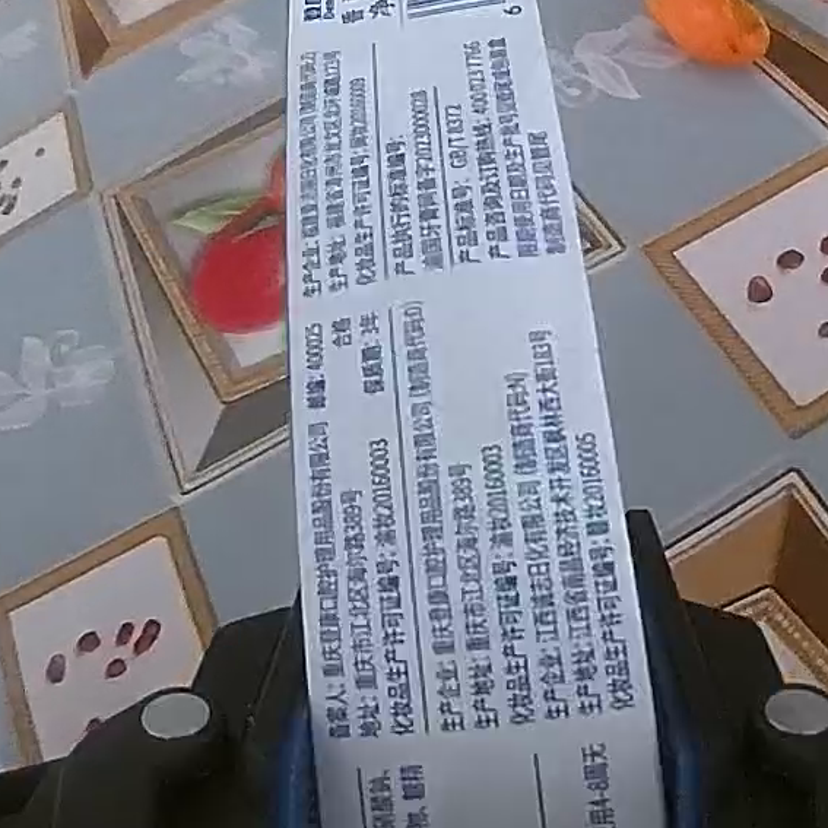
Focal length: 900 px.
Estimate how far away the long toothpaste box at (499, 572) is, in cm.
9.2
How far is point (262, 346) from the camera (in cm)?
24.9
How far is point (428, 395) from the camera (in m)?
0.094
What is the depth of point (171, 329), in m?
0.261
